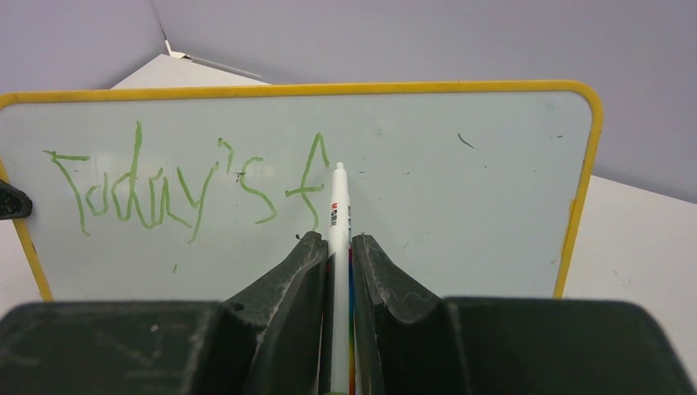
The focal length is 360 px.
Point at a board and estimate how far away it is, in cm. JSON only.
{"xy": [465, 155], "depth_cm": 21.3}
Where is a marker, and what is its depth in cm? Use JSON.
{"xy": [334, 378], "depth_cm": 10.0}
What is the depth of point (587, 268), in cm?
42.8
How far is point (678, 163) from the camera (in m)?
0.478
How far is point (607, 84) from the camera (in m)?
0.447
